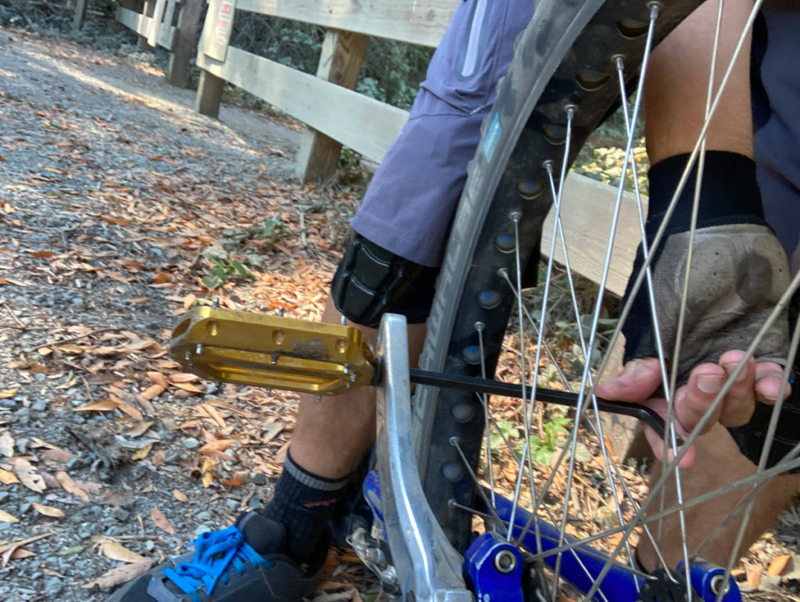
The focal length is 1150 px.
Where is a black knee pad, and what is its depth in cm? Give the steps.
Position in the image: (381, 285)
Edge pixels: (333, 275), (433, 295)
Apparent size = √((433 - 333)² + (295 - 275)²) = 102 px
Physical size ≈ 8.4 cm
Distance from the camera = focal length · physical size / apparent size = 1150 · 8.4 / 102 = 94.7 cm
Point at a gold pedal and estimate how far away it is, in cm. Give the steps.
Position in the image: (272, 350)
Edge pixels: (171, 338), (373, 365)
Apparent size = √((373 - 171)² + (365 - 338)²) = 204 px
Physical size ≈ 11.6 cm
Distance from the camera = focal length · physical size / apparent size = 1150 · 11.6 / 204 = 65.4 cm
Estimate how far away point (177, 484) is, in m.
1.113
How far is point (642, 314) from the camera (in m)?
0.745
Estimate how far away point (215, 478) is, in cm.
114.2
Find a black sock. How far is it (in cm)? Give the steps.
Position in the image: (304, 509)
Edge pixels: (290, 454), (307, 562)
Apparent size = √((307 - 290)² + (562 - 454)²) = 109 px
Physical size ≈ 9.7 cm
Distance from the camera = focal length · physical size / apparent size = 1150 · 9.7 / 109 = 102.3 cm
